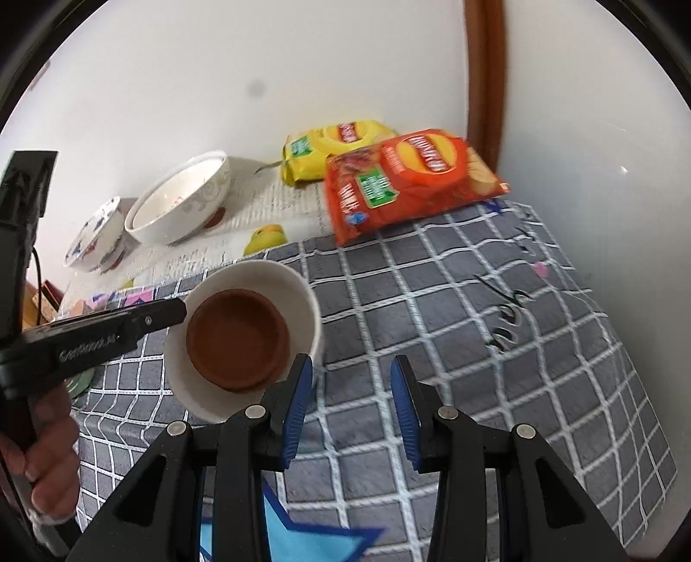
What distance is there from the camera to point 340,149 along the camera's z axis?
32.4 cm

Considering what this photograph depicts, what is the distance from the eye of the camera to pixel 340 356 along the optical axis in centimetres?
20.3

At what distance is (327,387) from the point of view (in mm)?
186

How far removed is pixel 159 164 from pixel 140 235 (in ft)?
0.660

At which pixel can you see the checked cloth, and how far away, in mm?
(497, 346), 170 mm

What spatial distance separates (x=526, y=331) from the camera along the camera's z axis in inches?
6.71

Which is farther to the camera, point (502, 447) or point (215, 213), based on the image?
point (215, 213)

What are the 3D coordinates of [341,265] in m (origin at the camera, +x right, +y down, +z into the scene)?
(-0.009, -0.028, 0.254)

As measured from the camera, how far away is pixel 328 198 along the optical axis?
271 millimetres

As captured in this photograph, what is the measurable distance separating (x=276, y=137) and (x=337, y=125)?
0.125 meters

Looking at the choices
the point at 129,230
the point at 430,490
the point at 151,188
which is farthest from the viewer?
the point at 151,188

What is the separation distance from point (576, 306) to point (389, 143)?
0.831 feet

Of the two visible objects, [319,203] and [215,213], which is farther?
[215,213]

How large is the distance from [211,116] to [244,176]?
0.437 feet

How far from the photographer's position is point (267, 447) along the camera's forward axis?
63 millimetres

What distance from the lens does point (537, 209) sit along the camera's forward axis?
1.173 ft

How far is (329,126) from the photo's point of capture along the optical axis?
1.120ft

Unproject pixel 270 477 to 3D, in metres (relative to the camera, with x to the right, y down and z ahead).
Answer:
(-0.059, 0.133, 0.154)
